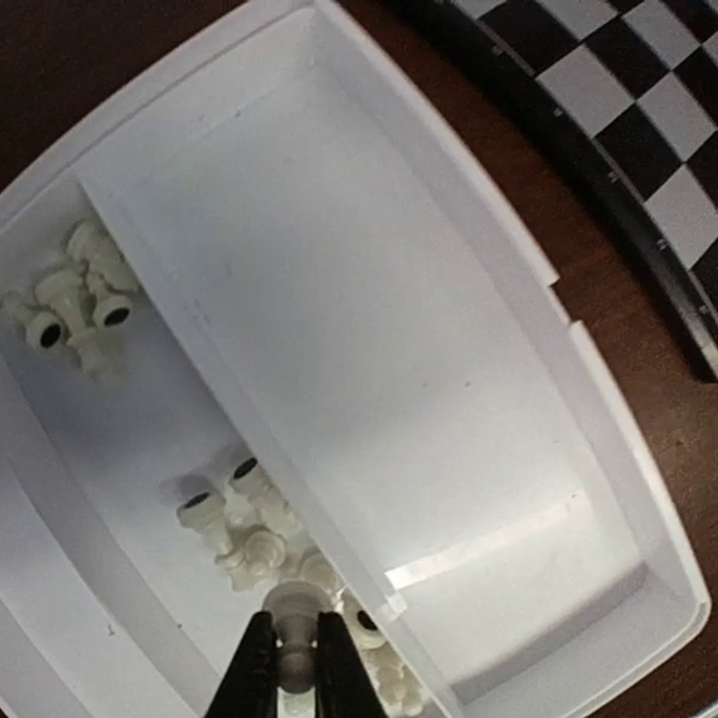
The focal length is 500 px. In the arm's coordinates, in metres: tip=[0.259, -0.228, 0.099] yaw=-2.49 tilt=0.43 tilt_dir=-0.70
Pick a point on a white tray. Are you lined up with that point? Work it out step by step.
White tray: at (356, 325)
Going straight down, the gripper lands at: (297, 634)
Offset right in the picture ≈ 0.012 m
Offset up in the picture ≈ 0.070 m
Picture right, in the arm's axes = (cos(yaw), sin(yaw)) = (cos(-2.49), sin(-2.49)) = (-0.795, -0.606)
Picture up, in the arm's axes = (-sin(yaw), cos(yaw)) = (0.606, -0.795)
Move = offset right * picture right + offset up * picture up = 0.012 * (-0.795, -0.606) + 0.070 * (0.606, -0.795) = (0.033, -0.063) m
Target = tip + move = (0.259, -0.228) + (0.033, -0.063) = (0.292, -0.291) m
Length of the move = sqrt(0.033^2 + (-0.063)^2) = 0.071 m
Lined up (within 0.02 m)? 0.071 >= 0.02, so no
